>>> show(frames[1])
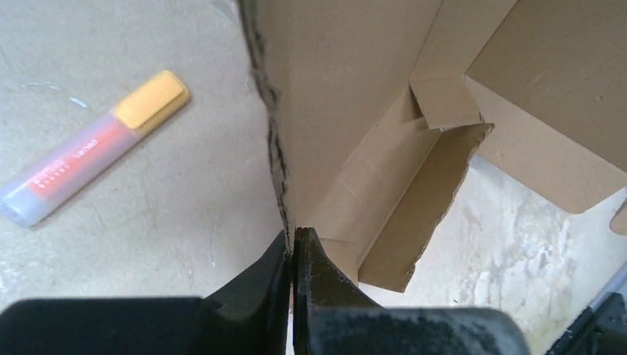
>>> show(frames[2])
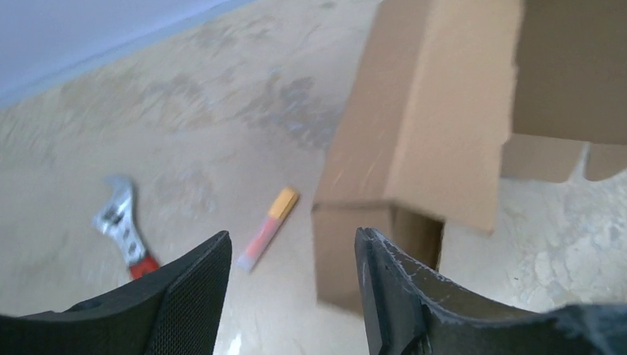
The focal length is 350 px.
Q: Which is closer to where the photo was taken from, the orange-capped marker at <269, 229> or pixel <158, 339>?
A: pixel <158, 339>
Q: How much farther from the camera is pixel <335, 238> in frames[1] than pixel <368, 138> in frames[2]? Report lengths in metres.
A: 0.070
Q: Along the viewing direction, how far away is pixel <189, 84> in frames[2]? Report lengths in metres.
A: 0.527
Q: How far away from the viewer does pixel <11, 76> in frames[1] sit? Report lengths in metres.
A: 0.192
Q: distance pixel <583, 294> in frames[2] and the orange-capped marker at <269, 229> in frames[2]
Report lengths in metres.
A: 0.413
